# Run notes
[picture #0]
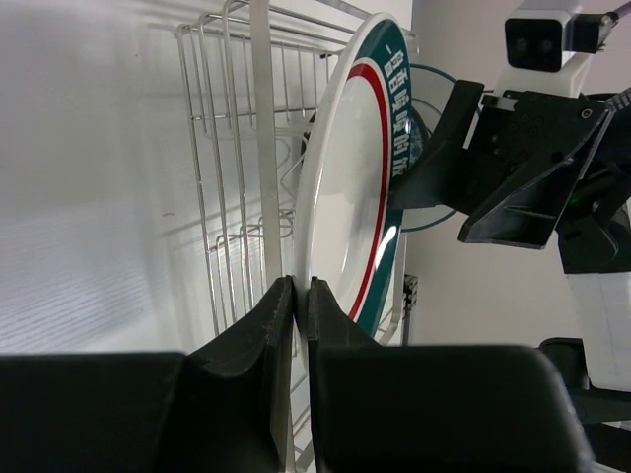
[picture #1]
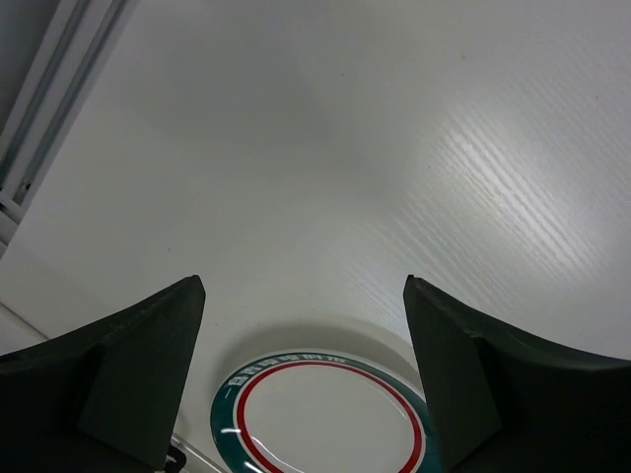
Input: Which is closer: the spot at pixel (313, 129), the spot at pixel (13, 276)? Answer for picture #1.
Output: the spot at pixel (313, 129)
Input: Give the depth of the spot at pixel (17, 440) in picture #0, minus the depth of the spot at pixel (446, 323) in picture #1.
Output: -7.4 cm
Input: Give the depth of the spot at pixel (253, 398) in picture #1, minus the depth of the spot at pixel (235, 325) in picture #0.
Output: 23.4 cm
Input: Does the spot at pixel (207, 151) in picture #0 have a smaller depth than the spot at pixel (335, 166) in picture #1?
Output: no
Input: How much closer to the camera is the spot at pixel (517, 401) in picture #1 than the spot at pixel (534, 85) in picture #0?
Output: 22.0 cm
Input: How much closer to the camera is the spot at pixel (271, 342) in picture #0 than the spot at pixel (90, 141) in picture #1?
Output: 18.1 cm
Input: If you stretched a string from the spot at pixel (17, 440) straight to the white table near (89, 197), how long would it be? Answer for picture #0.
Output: 26.2 cm
